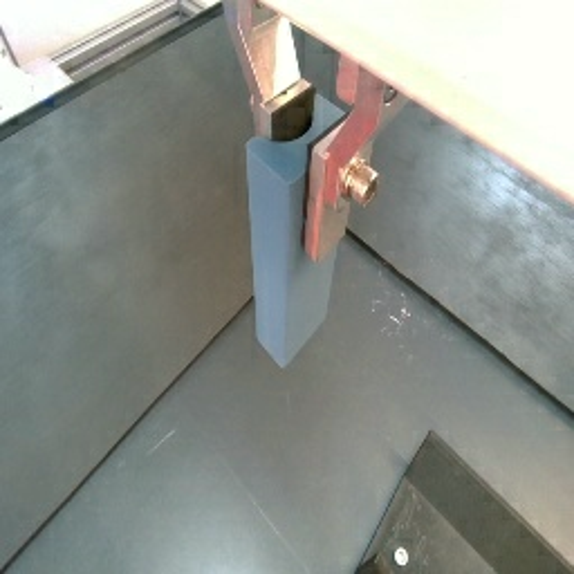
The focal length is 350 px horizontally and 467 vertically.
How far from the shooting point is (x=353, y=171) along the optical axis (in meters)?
0.121

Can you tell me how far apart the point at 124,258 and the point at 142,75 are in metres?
0.130

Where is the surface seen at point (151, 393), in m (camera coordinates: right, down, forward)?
(-0.125, 0.076, 0.338)

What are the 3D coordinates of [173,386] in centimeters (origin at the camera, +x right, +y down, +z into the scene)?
(-10.8, 7.4, 35.6)

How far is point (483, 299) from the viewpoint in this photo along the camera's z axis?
0.371 metres

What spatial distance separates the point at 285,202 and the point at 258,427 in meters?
0.237

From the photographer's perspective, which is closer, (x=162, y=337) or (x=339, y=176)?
(x=339, y=176)

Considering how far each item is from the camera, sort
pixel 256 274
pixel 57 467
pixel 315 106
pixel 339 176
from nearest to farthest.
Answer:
pixel 339 176 → pixel 315 106 → pixel 256 274 → pixel 57 467

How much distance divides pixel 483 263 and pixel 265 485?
0.281 metres

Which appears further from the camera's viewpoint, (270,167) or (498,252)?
(498,252)

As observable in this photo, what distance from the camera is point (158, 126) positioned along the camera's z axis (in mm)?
333

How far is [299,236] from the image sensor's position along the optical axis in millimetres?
153

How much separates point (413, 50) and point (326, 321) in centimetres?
33.0

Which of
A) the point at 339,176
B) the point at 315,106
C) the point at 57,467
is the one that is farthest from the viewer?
the point at 57,467

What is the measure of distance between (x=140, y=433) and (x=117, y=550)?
74mm

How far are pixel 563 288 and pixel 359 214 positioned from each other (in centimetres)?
21.4

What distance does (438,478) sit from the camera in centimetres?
29.7

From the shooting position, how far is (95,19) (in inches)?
27.18

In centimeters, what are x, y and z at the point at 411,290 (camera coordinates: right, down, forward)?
(15.4, 0.1, 41.2)

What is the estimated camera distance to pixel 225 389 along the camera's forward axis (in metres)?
0.356

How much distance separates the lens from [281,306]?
176mm

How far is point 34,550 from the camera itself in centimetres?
29.0

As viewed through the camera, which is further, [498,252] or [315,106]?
[498,252]
